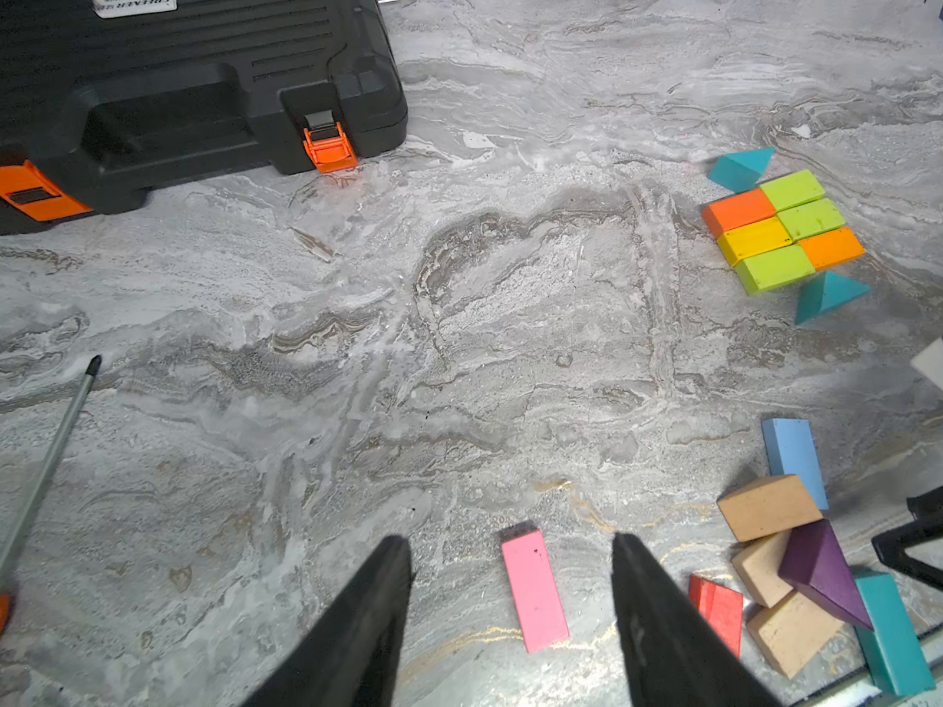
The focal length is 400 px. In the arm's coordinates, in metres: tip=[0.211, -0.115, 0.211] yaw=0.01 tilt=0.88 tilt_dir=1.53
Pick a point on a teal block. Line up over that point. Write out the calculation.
Teal block: pixel (830, 290)
Spot straight below the gripper: (496, 530)
Offset right in the picture ≈ 0.275 m
Offset up in the picture ≈ 0.170 m
Picture right, in the arm's axes = (cos(yaw), sin(yaw)) = (cos(0.01), sin(0.01)) = (1.000, 0.010)
Picture up, in the arm's axes = (-sin(yaw), cos(yaw)) = (-0.010, 1.000)
Move = offset right × picture right + offset up × picture up = 0.275 × (1.000, 0.010) + 0.170 × (-0.010, 1.000) = (0.273, 0.173) m
Goal = tip + move = (0.211, -0.115) + (0.273, 0.173) = (0.484, 0.058) m
Distance to move = √(0.273² + 0.173²) = 0.323 m
Already lined up (within 0.02 m)? 0.323 ≥ 0.02, so no
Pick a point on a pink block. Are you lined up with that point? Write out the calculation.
Pink block: pixel (527, 558)
Spot straight below the gripper: (496, 530)
Offset right in the picture ≈ 0.021 m
Offset up in the picture ≈ -0.015 m
Picture right, in the arm's axes = (cos(yaw), sin(yaw)) = (cos(0.01), sin(0.01)) = (1.000, 0.010)
Picture up, in the arm's axes = (-sin(yaw), cos(yaw)) = (-0.010, 1.000)
Move = offset right × picture right + offset up × picture up = 0.021 × (1.000, 0.010) + (-0.015) × (-0.010, 1.000) = (0.021, -0.015) m
Goal = tip + move = (0.211, -0.115) + (0.021, -0.015) = (0.232, -0.130) m
Distance to move = √(0.021² + (-0.015)²) = 0.026 m
Lined up (within 0.02 m)? 0.026 ≥ 0.02, so no
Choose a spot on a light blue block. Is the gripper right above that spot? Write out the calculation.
Light blue block: pixel (790, 448)
Spot straight below the gripper: (496, 530)
Offset right in the picture ≈ 0.219 m
Offset up in the picture ≈ 0.052 m
Picture right, in the arm's axes = (cos(yaw), sin(yaw)) = (cos(0.01), sin(0.01)) = (1.000, 0.010)
Picture up, in the arm's axes = (-sin(yaw), cos(yaw)) = (-0.010, 1.000)
Move = offset right × picture right + offset up × picture up = 0.219 × (1.000, 0.010) + 0.052 × (-0.010, 1.000) = (0.218, 0.054) m
Goal = tip + move = (0.211, -0.115) + (0.218, 0.054) = (0.429, -0.061) m
Distance to move = √(0.218² + 0.054²) = 0.225 m
Lined up (within 0.02 m)? 0.225 ≥ 0.02, so no
